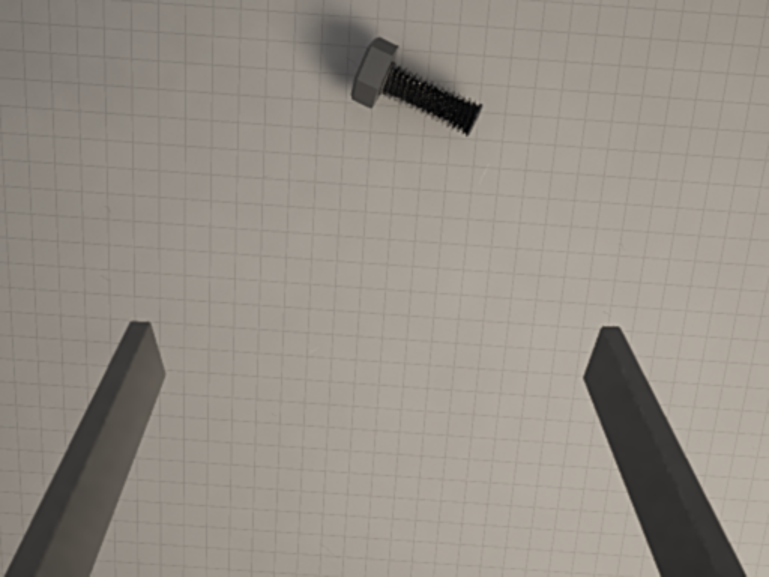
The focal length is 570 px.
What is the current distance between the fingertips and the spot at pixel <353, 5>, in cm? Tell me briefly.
I'd put it at 14.1 cm.
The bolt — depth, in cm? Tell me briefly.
It's roughly 18.4 cm from the lens.
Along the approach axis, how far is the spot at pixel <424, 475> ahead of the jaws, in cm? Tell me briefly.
Close to 5.9 cm.
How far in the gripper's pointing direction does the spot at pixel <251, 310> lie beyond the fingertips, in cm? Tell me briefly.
Close to 9.2 cm.
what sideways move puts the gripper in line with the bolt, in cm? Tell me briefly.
Roughly 1.0 cm right for the bolt.
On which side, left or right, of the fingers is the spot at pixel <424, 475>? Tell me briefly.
The spot at pixel <424, 475>? right.
